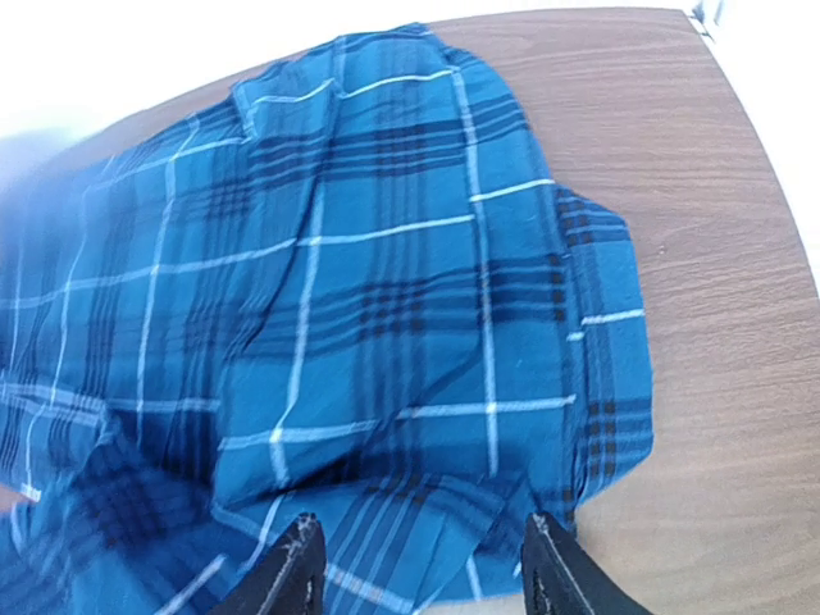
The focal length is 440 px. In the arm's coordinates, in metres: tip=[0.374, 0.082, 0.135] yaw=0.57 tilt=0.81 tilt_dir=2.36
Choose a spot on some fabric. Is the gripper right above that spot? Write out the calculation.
Fabric: at (331, 301)
Spot straight below the gripper: (472, 503)
Offset right in the image ≈ -0.070 m
Offset up in the image ≈ 0.103 m
Image right, in the arm's axes = (cos(yaw), sin(yaw)) = (cos(0.57), sin(0.57)) = (0.842, 0.540)
Image up, in the arm's axes = (-sin(yaw), cos(yaw)) = (-0.540, 0.842)
Move = offset right * image right + offset up * image up = -0.070 * (0.842, 0.540) + 0.103 * (-0.540, 0.842) = (-0.115, 0.049) m
Goal = tip + move = (0.374, 0.082) + (-0.115, 0.049) = (0.259, 0.131) m
Distance to move = sqrt((-0.115)^2 + 0.049^2) = 0.125 m
Lined up (within 0.02 m)? 0.125 >= 0.02, so no
